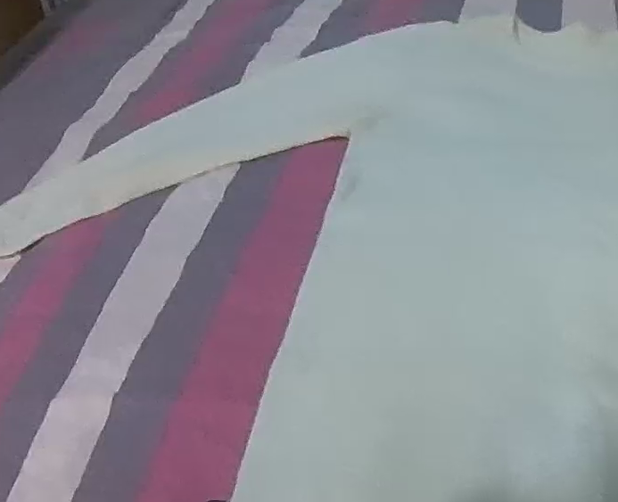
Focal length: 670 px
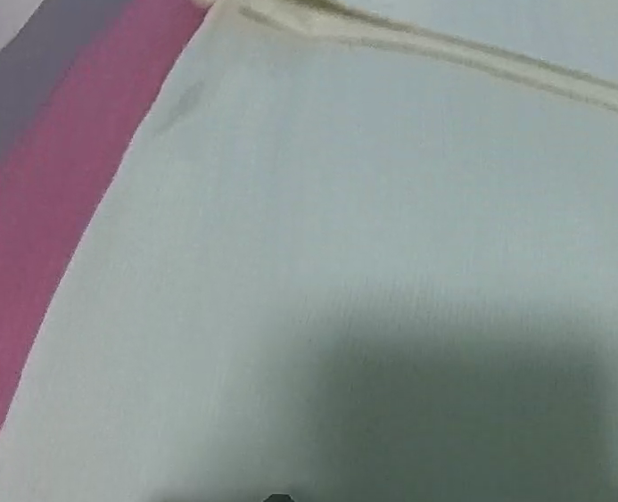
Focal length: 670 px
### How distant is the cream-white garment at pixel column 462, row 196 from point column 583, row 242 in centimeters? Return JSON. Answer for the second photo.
{"estimate_cm": 4.6}

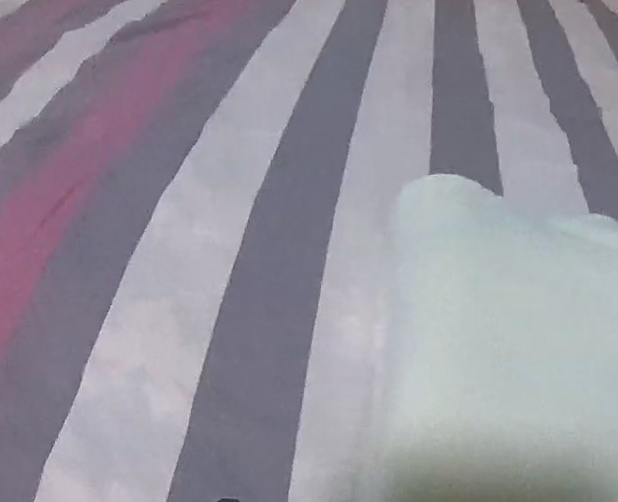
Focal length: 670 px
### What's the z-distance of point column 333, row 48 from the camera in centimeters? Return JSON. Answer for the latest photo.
{"estimate_cm": 59.7}

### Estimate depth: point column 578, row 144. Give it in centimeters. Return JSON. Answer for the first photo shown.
{"estimate_cm": 45.7}

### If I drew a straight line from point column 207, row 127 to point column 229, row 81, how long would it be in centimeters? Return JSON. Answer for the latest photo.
{"estimate_cm": 8.0}

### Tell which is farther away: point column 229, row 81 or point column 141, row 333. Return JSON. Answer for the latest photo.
{"estimate": "point column 229, row 81"}

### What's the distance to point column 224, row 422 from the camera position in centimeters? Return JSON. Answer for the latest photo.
{"estimate_cm": 27.1}

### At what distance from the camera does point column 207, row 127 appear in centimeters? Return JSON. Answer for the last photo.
{"estimate_cm": 46.6}

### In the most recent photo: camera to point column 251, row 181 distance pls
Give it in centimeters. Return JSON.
{"estimate_cm": 41.1}

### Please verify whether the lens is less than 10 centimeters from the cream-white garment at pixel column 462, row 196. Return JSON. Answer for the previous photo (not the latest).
{"estimate": false}

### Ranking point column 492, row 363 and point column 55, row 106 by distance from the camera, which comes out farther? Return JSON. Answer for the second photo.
{"estimate": "point column 55, row 106"}

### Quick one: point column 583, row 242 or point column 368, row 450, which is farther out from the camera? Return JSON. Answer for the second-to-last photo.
{"estimate": "point column 583, row 242"}

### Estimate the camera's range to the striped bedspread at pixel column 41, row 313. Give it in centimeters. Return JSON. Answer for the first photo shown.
{"estimate_cm": 49.4}

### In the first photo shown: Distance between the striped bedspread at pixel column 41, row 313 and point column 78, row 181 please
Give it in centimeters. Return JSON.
{"estimate_cm": 16.5}

